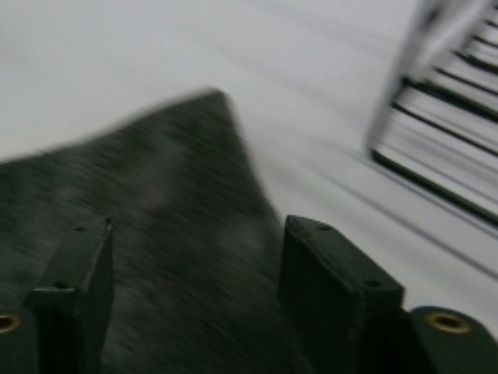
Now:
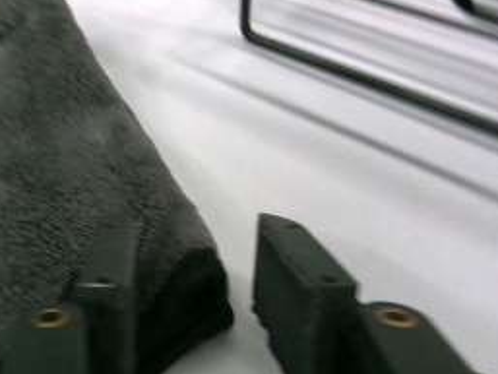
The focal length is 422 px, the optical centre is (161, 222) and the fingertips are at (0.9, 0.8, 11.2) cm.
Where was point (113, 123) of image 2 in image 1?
[266, 232]
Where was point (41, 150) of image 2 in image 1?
[210, 250]
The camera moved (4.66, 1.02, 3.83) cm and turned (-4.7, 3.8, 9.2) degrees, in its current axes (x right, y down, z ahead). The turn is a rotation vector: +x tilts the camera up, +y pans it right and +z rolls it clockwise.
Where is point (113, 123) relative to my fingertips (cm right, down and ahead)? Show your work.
Match in image 1: (266, 232)
Lens distortion: small
With the camera's turn undone = (266, 232) rotated by (4.7, -3.8, -9.2) degrees = (235, 183)
Shift in x = 235 − 113 = 122 px
Pixels from centre = 235 − 161 = 74 px
Depth = (focal length × move right − pixels from centre × move ahead) / shift = (422 × 4.66 − 74 × 3.83) / 122 = (1966.52 − 283.42) / 122 = 1683.1 / 122 = 13.8 cm
Right of the camera = (x − centre x) × depth / focal length = (113 − 161) × 13.8 / 422 = -1.6 cm
Down from the camera = (y − centre y) × depth / focal length = (123 − 222) × 13.8 / 422 = -3.2 cm
Offset = (right, down, depth) − fingertips = (-1.6, -3.2, 13.8) − (0.9, 0.8, 11.2) = (-2.5, -4.0, 2.6) cm
Between the fingers? no
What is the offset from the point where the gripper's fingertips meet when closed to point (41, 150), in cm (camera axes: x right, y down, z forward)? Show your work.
Match in image 1: (210, 250)
Lens distortion: small
With the camera's turn undone = (210, 250) rotated by (4.7, -3.8, -9.2) degrees = (183, 210)
Shift in x = 183 − 41 = 142 px
Pixels from centre = 183 − 161 = 22 px
Depth = (focal length × move right − pixels from centre × move ahead) / shift = (422 × 4.66 − 22 × 3.83) / 142 = (1966.52 − 84.26) / 142 = 1882.26 / 142 = 13.3 cm
Right of the camera = (x − centre x) × depth / focal length = (41 − 161) × 13.3 / 422 = -3.8 cm
Down from the camera = (y − centre y) × depth / focal length = (150 − 222) × 13.3 / 422 = -2.3 cm
Offset = (right, down, depth) − fingertips = (-3.8, -2.3, 13.3) − (0.9, 0.8, 11.2) = (-4.7, -3.1, 2.1) cm
Between the fingers? no
